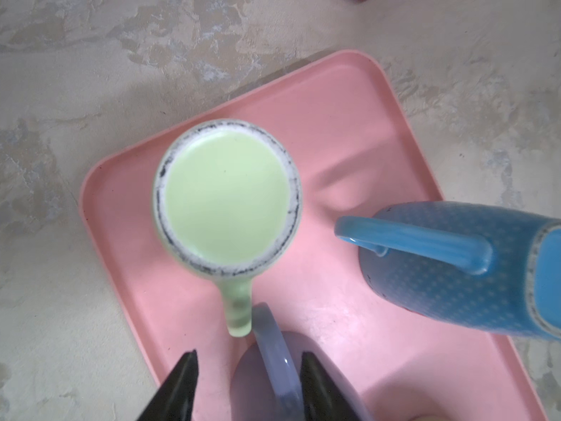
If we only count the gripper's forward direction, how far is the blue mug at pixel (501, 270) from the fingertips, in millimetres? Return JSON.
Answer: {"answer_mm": 25}
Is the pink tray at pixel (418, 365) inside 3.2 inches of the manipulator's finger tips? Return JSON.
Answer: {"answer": false}
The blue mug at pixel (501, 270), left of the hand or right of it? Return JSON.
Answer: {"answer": "right"}
